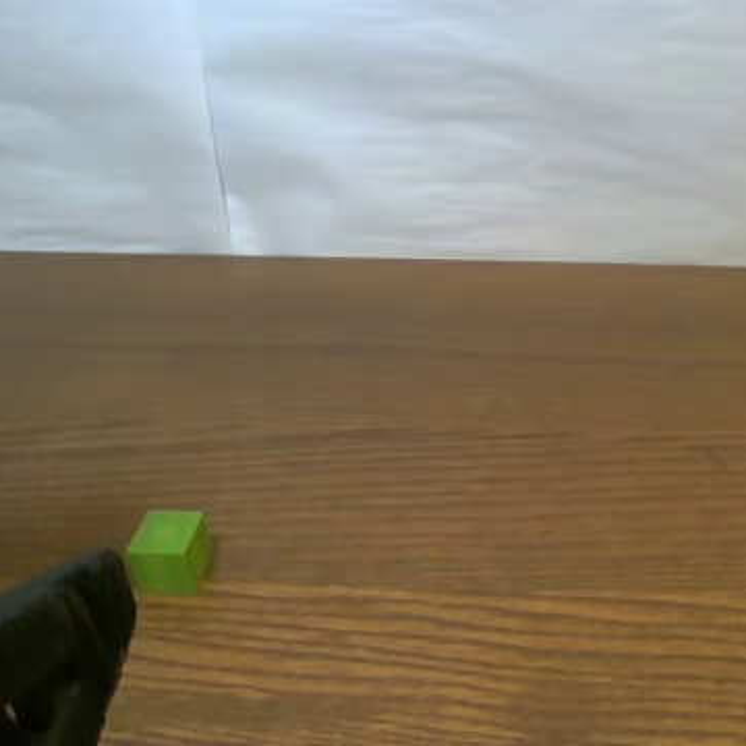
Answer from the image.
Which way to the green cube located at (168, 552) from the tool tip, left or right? Easy: left.
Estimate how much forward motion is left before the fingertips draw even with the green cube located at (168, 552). Approximately 154 millimeters.
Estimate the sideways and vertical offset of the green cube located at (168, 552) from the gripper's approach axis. It's 133 millimeters left and 137 millimeters down.
